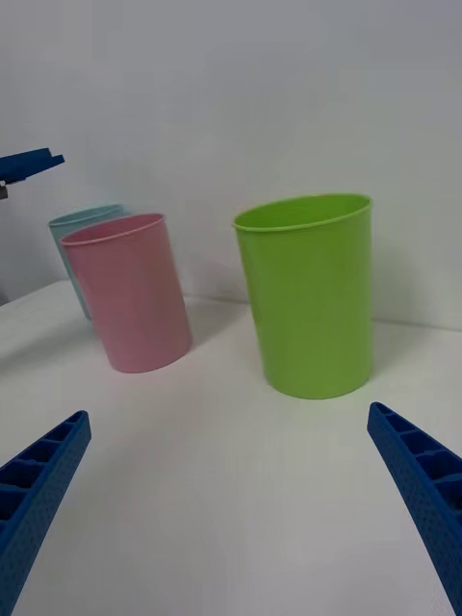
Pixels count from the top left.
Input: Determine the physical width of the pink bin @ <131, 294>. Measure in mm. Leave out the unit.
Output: 140
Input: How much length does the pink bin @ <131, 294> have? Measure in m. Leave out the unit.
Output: 0.262
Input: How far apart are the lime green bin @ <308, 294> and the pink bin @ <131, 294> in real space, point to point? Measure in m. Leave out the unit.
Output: 0.265
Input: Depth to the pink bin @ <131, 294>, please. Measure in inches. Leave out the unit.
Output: 21.2
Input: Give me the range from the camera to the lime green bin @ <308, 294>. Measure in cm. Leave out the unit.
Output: 38.8
